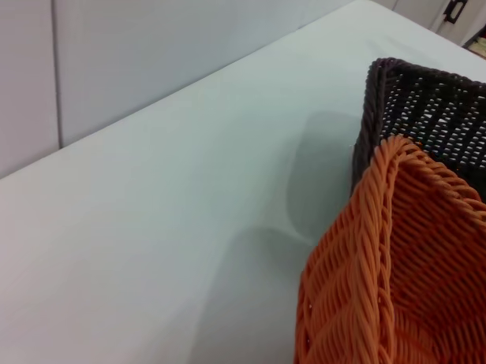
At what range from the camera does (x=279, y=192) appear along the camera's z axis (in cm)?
48.0

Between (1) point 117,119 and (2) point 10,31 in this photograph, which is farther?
(1) point 117,119

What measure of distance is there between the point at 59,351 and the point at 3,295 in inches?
2.41

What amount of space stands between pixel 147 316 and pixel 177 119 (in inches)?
9.42

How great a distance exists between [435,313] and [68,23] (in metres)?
0.364

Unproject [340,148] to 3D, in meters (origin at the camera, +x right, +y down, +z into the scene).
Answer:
(0.115, -0.039, 0.564)

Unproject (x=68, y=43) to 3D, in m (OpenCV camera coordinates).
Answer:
(-0.137, -0.109, 0.379)

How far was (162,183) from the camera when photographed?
451 millimetres

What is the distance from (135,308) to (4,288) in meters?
0.093

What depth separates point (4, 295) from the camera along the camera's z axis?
1.125ft

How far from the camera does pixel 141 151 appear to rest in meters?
0.476

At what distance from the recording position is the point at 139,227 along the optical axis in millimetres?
409

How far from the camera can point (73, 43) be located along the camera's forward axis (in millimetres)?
385

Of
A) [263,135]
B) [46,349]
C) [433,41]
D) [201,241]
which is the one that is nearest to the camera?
[46,349]

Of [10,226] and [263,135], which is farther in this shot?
[263,135]

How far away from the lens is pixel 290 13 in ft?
2.289

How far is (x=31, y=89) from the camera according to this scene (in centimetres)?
37.6
